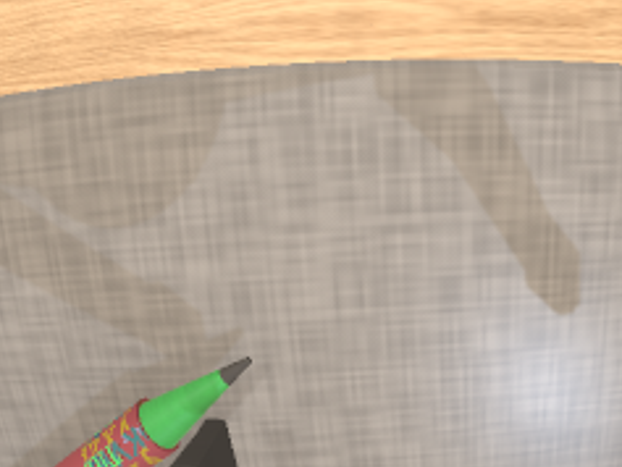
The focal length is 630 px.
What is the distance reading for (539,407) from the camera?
0.16 metres

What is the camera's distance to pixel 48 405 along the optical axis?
6.74 inches

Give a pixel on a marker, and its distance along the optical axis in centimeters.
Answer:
(116, 455), 15.5 centimeters

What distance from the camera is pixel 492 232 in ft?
0.49

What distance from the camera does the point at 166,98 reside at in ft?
0.49

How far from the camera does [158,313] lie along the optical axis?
161 millimetres

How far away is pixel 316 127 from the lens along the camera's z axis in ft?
0.48

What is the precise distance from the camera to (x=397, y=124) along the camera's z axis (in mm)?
145

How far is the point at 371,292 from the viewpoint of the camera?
155mm

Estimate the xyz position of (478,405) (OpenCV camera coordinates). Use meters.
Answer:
(0.044, 0.046, 0.161)
